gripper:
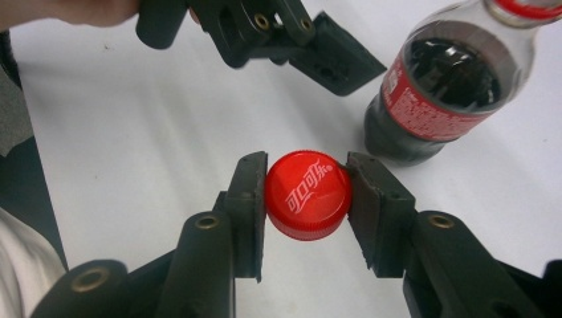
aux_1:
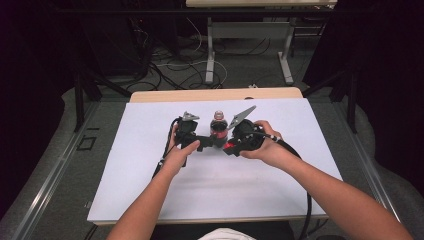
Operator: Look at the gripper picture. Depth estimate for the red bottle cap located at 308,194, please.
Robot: Close to 86 mm.
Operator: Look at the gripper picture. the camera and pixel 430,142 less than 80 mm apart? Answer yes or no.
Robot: no
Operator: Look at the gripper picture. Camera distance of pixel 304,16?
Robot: About 122 mm from the camera.
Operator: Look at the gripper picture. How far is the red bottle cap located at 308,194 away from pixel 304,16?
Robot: It's about 80 mm.
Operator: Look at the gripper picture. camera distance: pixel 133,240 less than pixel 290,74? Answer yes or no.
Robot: yes
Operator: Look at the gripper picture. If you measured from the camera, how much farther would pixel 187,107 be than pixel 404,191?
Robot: Depth difference is 181 mm.
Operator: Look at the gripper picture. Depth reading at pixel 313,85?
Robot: The camera is 261 mm from pixel 313,85.
